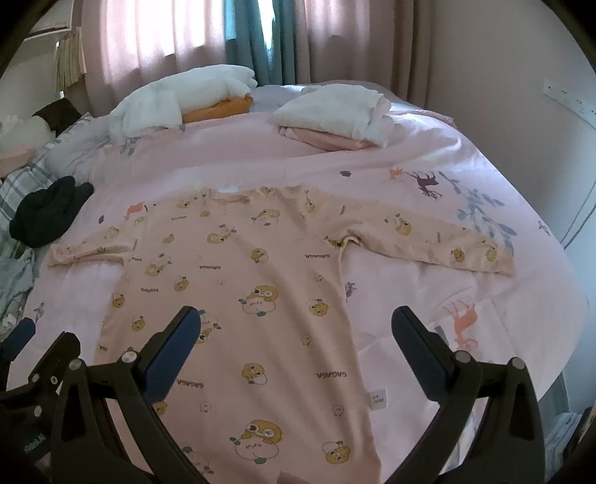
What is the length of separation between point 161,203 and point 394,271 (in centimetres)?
44.3

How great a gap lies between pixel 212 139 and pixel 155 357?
1.921ft

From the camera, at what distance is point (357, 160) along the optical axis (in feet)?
1.532

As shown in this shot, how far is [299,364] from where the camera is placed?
0.199 meters

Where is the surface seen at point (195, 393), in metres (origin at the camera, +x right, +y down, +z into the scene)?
(-0.101, 0.148, 0.172)

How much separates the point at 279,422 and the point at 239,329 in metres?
0.108

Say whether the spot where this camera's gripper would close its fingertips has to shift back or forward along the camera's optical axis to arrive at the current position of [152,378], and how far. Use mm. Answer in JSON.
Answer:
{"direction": "back", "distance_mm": 73}

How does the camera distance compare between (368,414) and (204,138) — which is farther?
(204,138)

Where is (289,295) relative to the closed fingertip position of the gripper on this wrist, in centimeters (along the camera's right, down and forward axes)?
(-1.1, 2.3, 12.5)

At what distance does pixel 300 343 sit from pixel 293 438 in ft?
0.326

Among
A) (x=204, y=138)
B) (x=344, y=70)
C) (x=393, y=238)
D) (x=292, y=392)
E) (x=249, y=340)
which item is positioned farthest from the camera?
(x=344, y=70)

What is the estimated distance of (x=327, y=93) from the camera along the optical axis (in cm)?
50.0

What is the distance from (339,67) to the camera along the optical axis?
98.9cm

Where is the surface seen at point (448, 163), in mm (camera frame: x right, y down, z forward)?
(402, -212, 492)

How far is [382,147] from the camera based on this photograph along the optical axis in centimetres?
48.2

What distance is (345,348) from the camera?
20.6 centimetres

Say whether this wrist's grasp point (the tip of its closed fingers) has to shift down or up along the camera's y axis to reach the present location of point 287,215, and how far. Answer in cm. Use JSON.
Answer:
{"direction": "up", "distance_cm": 8.0}

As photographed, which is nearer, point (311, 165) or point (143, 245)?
point (143, 245)

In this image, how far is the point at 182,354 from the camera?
79 millimetres

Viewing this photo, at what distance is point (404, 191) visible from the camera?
1.320 feet

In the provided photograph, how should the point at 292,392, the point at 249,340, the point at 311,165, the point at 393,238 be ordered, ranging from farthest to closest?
the point at 311,165 → the point at 393,238 → the point at 249,340 → the point at 292,392

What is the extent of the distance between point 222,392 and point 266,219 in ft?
0.836

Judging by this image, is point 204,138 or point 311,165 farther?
point 204,138

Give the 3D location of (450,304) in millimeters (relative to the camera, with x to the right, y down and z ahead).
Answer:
(189, 77, 232)

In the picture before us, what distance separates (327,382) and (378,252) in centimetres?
18.2

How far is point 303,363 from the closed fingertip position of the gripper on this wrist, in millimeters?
107

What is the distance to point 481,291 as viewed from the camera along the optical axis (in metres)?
0.238
